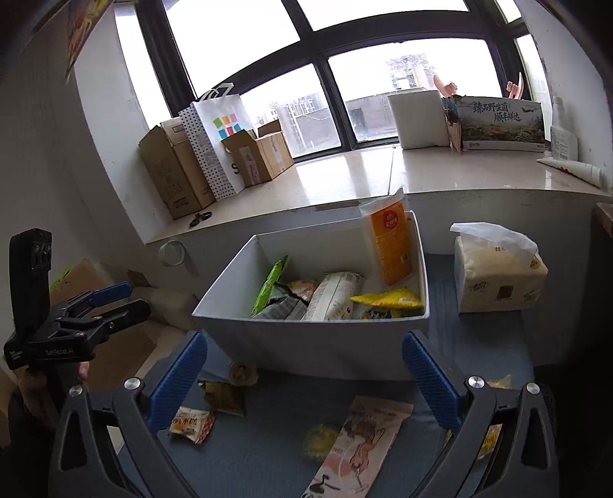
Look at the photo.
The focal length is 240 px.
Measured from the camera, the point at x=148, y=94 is 29.5 inches away.
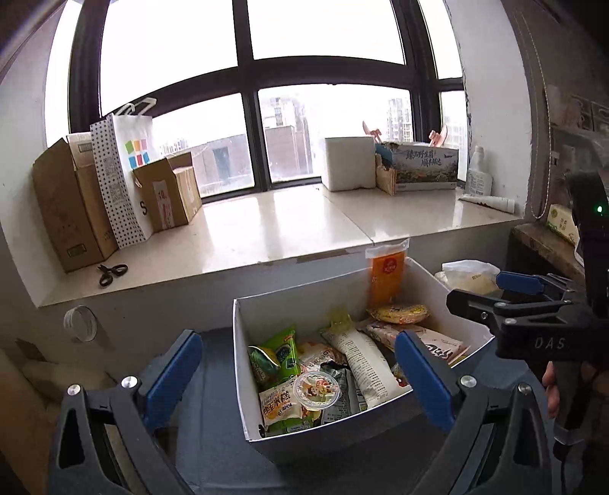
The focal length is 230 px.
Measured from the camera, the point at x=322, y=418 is 8.8 inches away.
